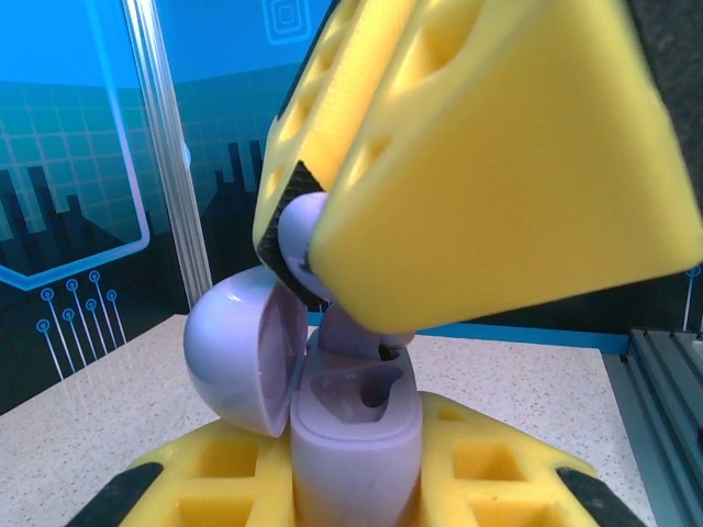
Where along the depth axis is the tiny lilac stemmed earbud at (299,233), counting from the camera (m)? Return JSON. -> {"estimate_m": 0.056}
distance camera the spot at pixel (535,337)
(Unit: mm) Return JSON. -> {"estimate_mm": 617}
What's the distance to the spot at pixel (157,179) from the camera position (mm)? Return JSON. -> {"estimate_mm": 760}
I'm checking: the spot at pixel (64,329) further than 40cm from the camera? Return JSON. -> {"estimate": true}
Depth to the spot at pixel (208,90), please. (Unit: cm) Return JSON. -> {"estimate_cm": 71.4}
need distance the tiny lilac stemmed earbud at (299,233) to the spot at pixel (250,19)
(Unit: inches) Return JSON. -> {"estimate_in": 28.1}
